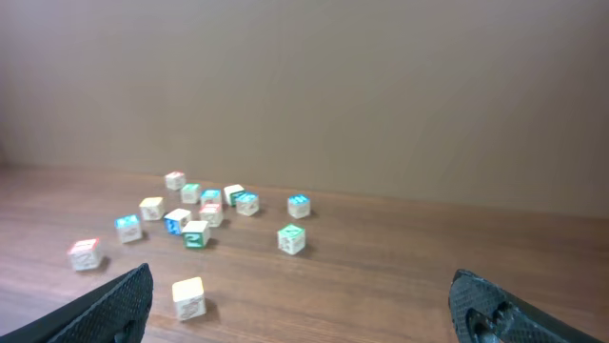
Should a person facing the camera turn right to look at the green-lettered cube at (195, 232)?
yes

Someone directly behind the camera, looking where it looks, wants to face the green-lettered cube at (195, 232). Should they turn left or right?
left

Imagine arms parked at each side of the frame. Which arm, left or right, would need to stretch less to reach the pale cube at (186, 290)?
left

